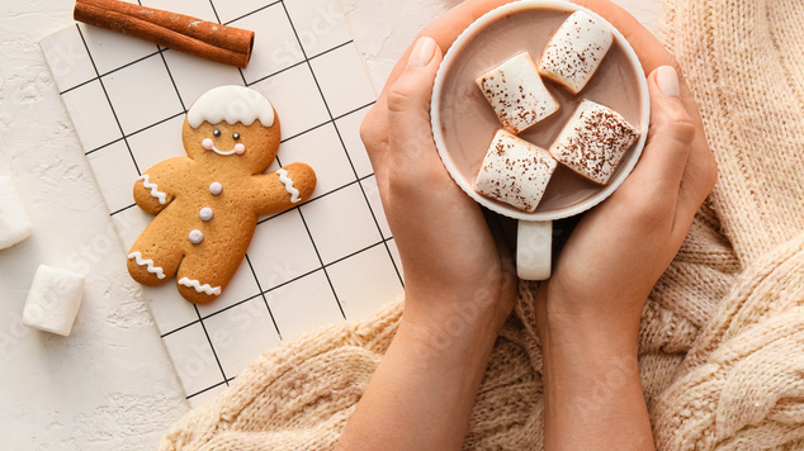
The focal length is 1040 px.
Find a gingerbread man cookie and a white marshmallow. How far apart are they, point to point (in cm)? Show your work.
Gingerbread man cookie: pixel (214, 193), depth ≈ 49.2 cm
White marshmallow: pixel (594, 141), depth ≈ 38.8 cm
Difference across the image ≈ 17.7 cm
Depth difference = 49.2 − 38.8 = 10.4 cm
Total distance = √(difference across the image² + depth difference²) = √(17.7² + 10.4²) = 20.5 cm
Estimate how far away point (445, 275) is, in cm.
42.5
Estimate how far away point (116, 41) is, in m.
0.51
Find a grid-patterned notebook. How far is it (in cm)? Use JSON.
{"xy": [316, 132], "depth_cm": 50.6}
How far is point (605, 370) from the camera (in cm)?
42.9
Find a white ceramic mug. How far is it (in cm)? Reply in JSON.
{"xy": [538, 219], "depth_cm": 38.9}
